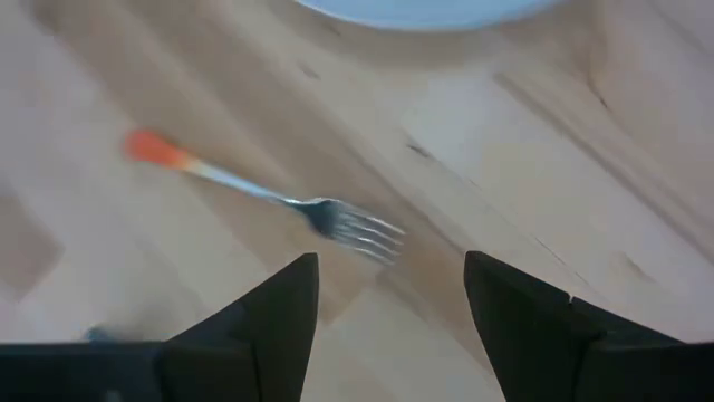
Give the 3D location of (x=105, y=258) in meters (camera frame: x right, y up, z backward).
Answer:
(-0.156, -0.034, -0.222)

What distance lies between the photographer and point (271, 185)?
207 mm

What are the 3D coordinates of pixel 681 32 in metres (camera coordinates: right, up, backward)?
(0.157, 0.082, -0.175)

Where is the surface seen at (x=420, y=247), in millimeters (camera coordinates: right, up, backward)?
(33, -23, -192)

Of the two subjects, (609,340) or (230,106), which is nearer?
(609,340)

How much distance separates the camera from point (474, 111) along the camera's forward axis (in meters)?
0.190

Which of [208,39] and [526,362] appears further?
[208,39]

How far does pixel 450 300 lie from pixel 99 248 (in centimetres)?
21.2

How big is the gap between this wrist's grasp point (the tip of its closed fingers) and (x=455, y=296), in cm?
9.4

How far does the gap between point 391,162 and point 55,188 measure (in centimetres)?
21.4

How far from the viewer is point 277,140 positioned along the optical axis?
20.7cm

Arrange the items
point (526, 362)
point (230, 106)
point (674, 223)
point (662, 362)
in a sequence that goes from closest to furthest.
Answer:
point (662, 362)
point (526, 362)
point (674, 223)
point (230, 106)

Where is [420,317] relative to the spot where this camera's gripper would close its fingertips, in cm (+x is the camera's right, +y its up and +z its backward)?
(2.2, -4.2, -8.2)

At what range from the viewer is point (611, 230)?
0.177 metres

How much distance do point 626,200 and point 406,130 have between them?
114 millimetres

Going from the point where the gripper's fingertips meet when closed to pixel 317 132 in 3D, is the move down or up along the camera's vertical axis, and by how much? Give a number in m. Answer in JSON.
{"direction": "up", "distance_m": 0.058}

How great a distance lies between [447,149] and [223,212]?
0.431ft

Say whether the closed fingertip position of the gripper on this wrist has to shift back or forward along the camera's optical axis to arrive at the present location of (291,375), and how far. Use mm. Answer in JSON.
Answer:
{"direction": "back", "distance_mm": 32}

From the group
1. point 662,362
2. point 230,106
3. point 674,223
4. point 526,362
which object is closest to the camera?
point 662,362

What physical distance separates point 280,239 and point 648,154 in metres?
0.193

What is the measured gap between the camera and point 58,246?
22.8cm

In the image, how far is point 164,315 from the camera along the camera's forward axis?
215mm

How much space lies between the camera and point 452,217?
0.190m

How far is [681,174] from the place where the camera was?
173 millimetres

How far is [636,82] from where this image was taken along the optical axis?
6.98 inches

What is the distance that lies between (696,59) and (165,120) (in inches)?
11.17

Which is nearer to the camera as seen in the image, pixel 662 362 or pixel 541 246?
pixel 662 362
